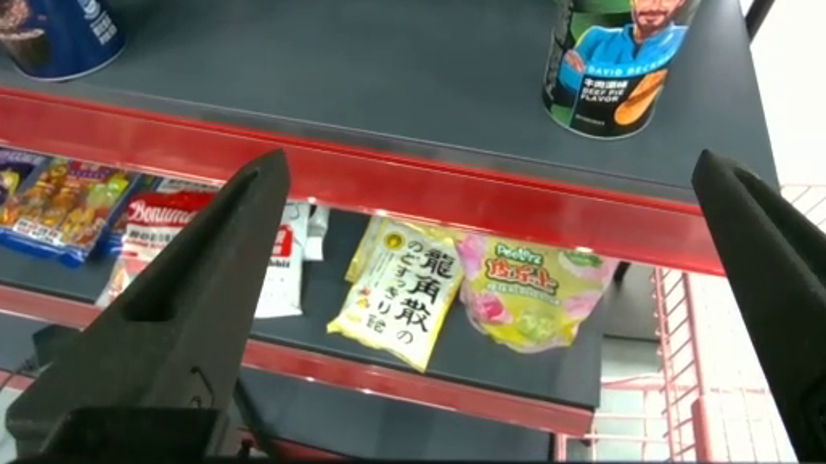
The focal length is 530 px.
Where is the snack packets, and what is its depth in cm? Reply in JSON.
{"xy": [417, 283], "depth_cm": 66.8}
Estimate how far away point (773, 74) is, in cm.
191.6
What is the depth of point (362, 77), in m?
0.320
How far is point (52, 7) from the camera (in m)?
0.289
